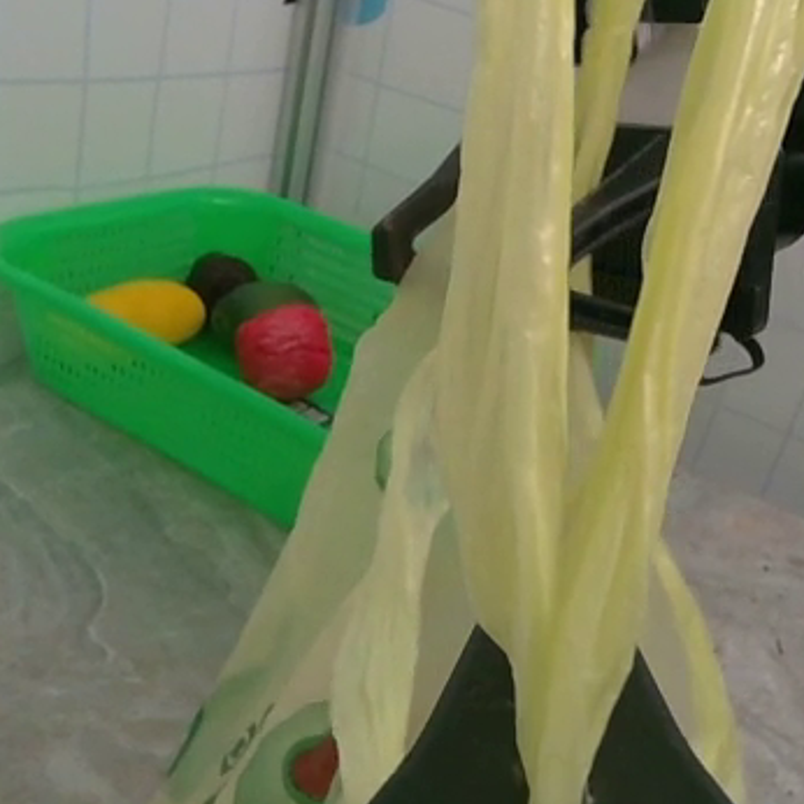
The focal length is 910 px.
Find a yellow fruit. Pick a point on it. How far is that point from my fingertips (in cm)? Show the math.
Where the fingertips would meet: pixel (546, 608), depth ≈ 9.6 cm
Yellow fruit: pixel (161, 307), depth ≈ 65.3 cm
Forward = object depth - fingertip depth = 65.3 - 9.6 = 55.7 cm
Right of the fingertips ≈ -26.9 cm
Down from the fingertips ≈ -2.4 cm
Total distance = sqrt(forward^2 + right^2 + down^2) = sqrt(55.7^2 + (-26.9)^2 + (-2.4)^2) = 61.9 cm
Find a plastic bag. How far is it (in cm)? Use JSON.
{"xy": [514, 521], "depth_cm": 7.8}
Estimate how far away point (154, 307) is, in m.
0.647
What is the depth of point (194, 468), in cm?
55.4
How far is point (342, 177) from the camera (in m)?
0.875
